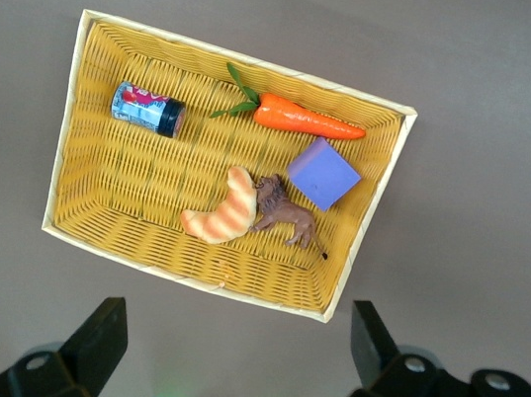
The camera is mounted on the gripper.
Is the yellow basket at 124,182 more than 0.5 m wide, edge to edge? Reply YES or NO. NO
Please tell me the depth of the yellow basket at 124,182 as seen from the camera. 52.4 cm
